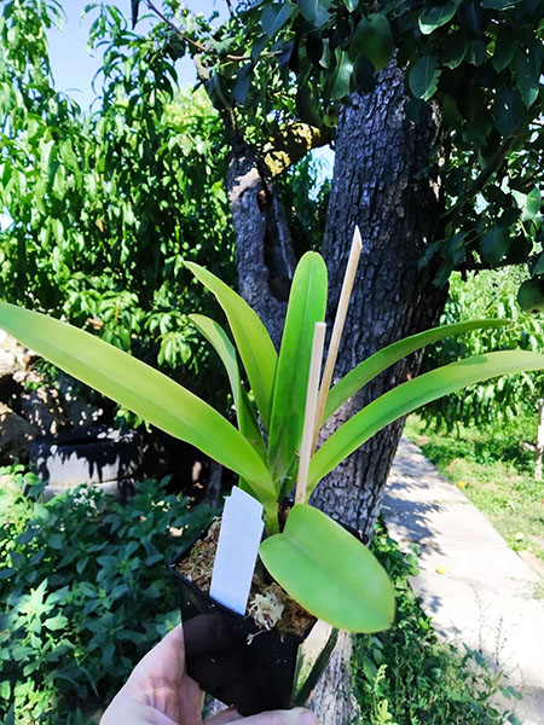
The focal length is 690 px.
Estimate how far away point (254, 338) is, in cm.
40.0
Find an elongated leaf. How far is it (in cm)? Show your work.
Position in the image: (295, 360)
Edges: (276, 479), (312, 251)
Span in the image = sqrt((312 - 276)^2 + (479 - 251)^2) = 231 px
True span: about 12.8 cm
Distance = focal length * true span / span in the image = 690 * 12.8 / 231 = 38.2 cm
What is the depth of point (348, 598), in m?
0.26
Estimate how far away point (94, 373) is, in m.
0.33
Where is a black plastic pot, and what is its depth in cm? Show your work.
Position in the image: (248, 654)
Edges: (181, 619), (313, 688)
Span in the image = sqrt((313 - 181)^2 + (688 - 619)^2) = 149 px
True span: about 8.0 cm
Distance = focal length * true span / span in the image = 690 * 8.0 / 149 = 37.0 cm
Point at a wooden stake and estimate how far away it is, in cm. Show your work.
Position in the image: (339, 329)
Edges: (312, 452), (358, 227)
Span in the image = sqrt((358 - 312)^2 + (452 - 227)^2) = 230 px
True span: about 10.6 cm
Distance = focal length * true span / span in the image = 690 * 10.6 / 230 = 31.8 cm
